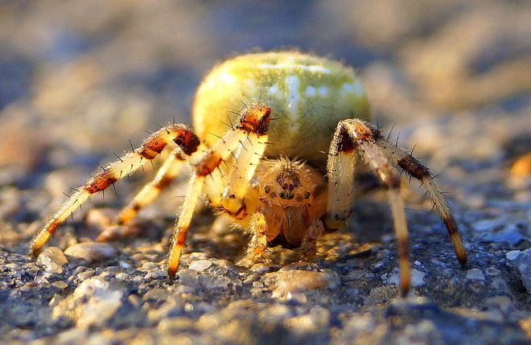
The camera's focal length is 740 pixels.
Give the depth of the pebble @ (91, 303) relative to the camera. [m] Roughly 0.044 m from the viewpoint.
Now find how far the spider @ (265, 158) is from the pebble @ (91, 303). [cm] Somewhere around 1.7 cm.
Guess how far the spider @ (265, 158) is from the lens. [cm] 5.3 cm from the camera.
